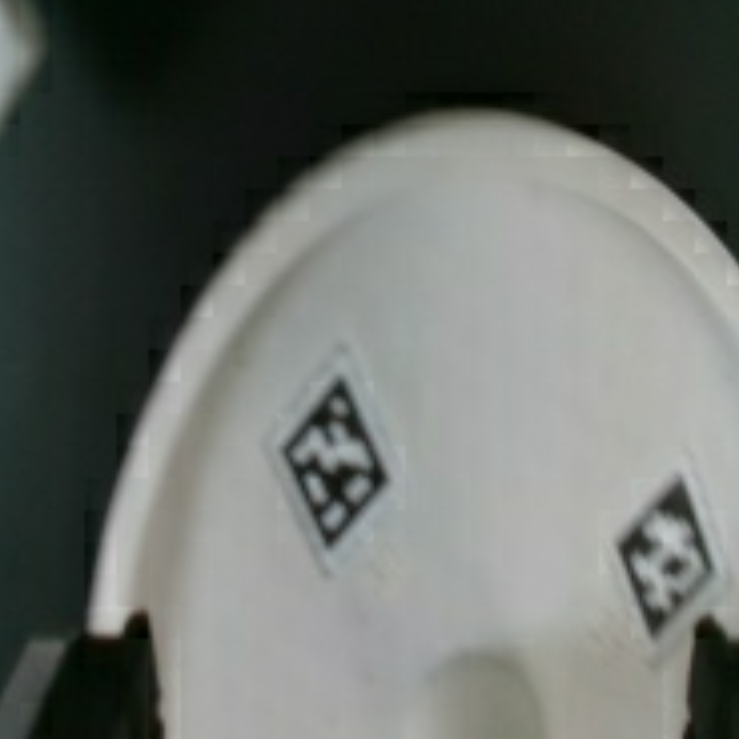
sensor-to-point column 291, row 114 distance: 151 mm
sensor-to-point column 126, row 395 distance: 161 mm
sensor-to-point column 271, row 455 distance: 161 mm
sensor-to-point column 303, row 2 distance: 147 mm
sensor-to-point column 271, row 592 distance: 167 mm
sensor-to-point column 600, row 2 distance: 149 mm
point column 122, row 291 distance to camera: 157 mm
